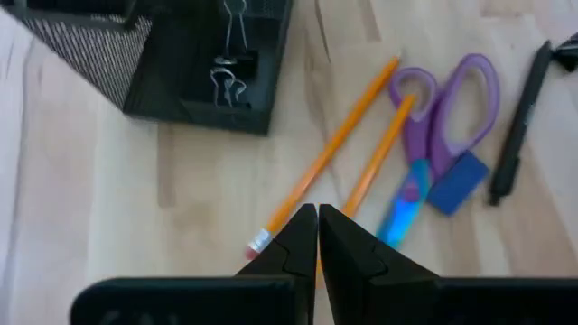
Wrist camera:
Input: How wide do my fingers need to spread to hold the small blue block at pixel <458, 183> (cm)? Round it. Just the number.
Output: 2
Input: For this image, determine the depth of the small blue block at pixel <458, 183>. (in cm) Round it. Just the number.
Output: 19
